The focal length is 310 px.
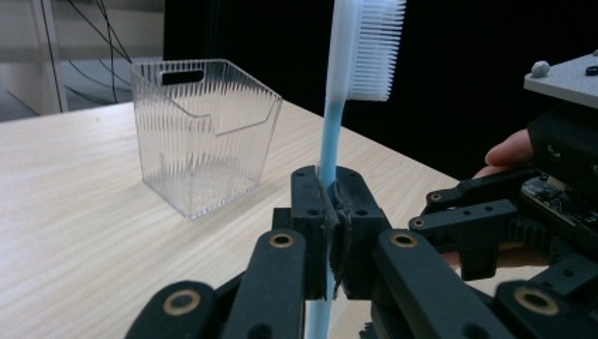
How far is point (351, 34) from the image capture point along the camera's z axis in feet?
0.278

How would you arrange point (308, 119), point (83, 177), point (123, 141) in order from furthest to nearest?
point (308, 119), point (123, 141), point (83, 177)

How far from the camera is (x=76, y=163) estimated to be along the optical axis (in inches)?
12.18

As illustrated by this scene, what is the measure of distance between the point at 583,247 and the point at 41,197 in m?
0.363

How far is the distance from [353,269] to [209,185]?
8.38 inches

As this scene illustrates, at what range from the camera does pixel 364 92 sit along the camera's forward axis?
0.094 m

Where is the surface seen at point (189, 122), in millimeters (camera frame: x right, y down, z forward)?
(-80, -35, 224)

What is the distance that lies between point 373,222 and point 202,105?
0.950ft

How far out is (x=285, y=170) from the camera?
390mm

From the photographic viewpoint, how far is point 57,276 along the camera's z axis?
207 mm

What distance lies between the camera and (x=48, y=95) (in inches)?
53.21

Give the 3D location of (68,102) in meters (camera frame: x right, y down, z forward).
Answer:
(-1.210, -0.353, 1.592)

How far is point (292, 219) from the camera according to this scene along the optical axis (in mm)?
84

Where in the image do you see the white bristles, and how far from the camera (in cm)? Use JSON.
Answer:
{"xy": [374, 48], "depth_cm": 9.0}

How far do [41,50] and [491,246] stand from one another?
64.42 inches

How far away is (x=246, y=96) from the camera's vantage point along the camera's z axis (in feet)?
1.061

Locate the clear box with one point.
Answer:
(200,134)

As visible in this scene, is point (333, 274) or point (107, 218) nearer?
point (333, 274)

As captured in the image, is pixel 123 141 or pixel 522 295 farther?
pixel 123 141
